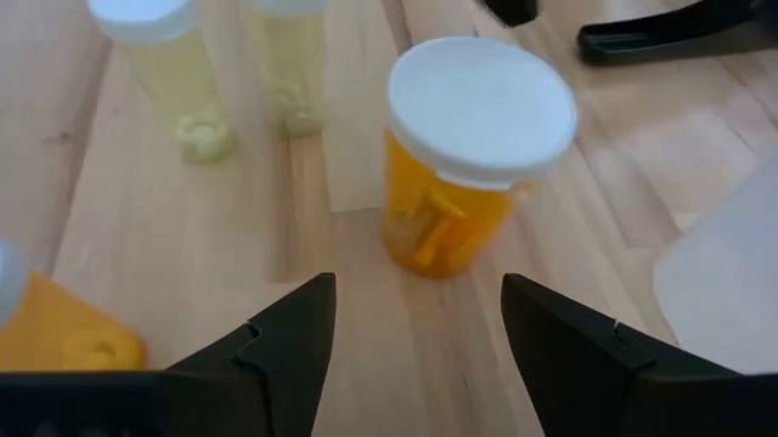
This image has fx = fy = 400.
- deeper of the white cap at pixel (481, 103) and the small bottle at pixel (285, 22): small bottle
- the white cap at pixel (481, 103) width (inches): 1.7
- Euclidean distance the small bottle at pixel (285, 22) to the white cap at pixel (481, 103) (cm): 7.0
